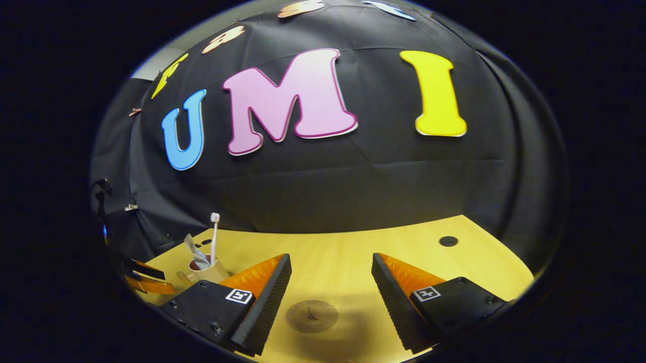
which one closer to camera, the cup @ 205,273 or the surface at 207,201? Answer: The closer one is the cup @ 205,273.
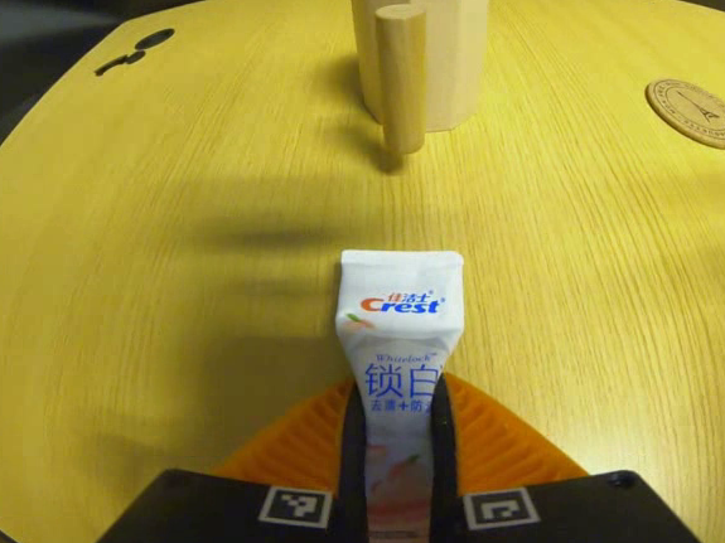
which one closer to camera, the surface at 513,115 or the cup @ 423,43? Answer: The closer one is the cup @ 423,43.
